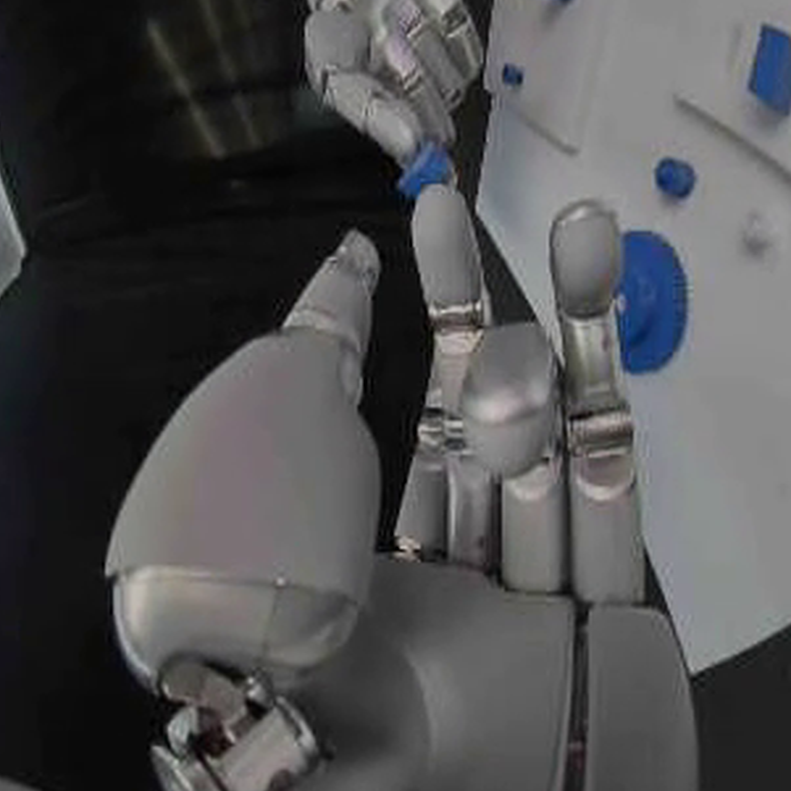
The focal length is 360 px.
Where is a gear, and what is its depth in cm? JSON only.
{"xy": [653, 303], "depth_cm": 13.9}
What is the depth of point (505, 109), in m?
0.289
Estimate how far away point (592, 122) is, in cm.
18.1
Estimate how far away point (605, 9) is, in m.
0.142
